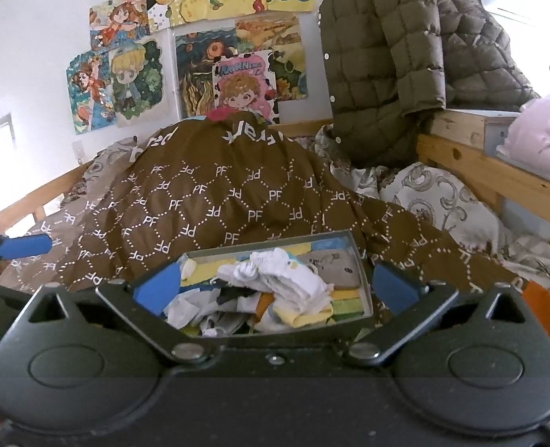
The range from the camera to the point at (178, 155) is 81.4 cm.
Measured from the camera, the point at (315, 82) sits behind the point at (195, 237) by 49.2 cm.
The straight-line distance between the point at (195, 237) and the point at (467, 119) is 68.8 cm.
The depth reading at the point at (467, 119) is 52.7 cm.
